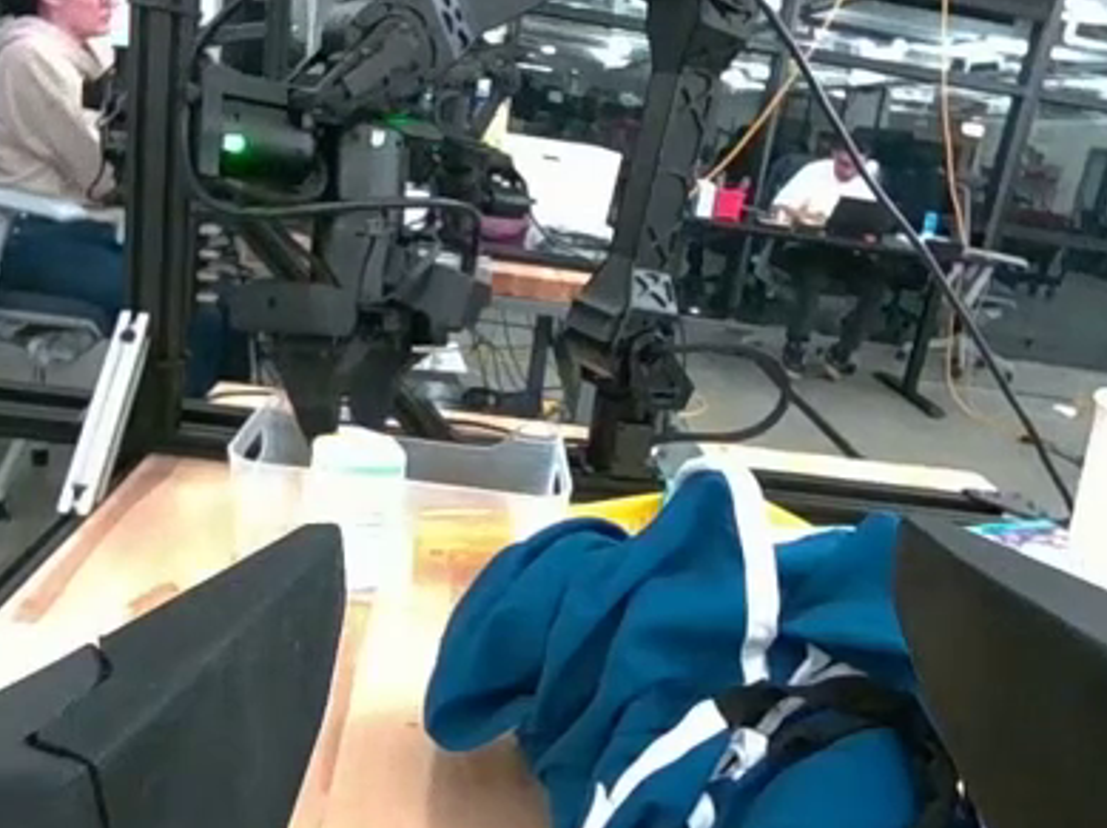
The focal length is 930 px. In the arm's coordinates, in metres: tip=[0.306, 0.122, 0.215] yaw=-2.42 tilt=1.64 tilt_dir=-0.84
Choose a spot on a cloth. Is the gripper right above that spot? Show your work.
Cloth: pixel (684, 653)
Where the gripper would land: below the picture
Offset right in the picture ≈ 0.046 m
Offset up in the picture ≈ 0.189 m
Picture right, in the arm's axes = (cos(yaw), sin(yaw)) = (cos(-2.42), sin(-2.42)) = (-0.751, -0.661)
Picture up, in the arm's axes = (-sin(yaw), cos(yaw)) = (0.661, -0.751)
Move = offset right · picture right + offset up · picture up = 0.046 · (-0.751, -0.661) + 0.189 · (0.661, -0.751) = (0.090, -0.172) m
Goal = tip + move = (0.306, 0.122) + (0.090, -0.172) = (0.396, -0.050) m
Distance to move = √(0.090² + (-0.172)²) = 0.194 m
Lined up (within 0.02 m)? 0.194 ≥ 0.02, so no
